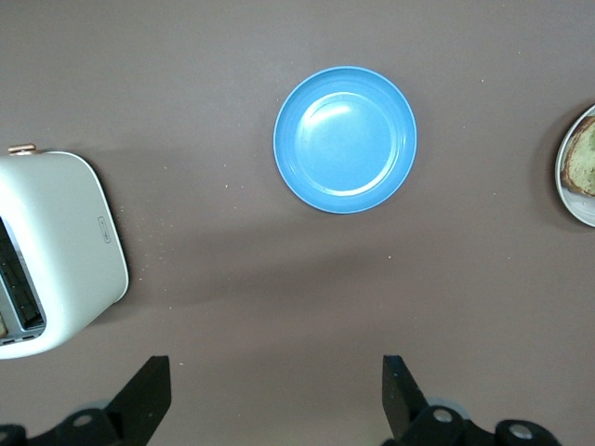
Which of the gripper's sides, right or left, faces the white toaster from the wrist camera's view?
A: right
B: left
B
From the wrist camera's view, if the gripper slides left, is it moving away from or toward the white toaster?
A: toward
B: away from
A
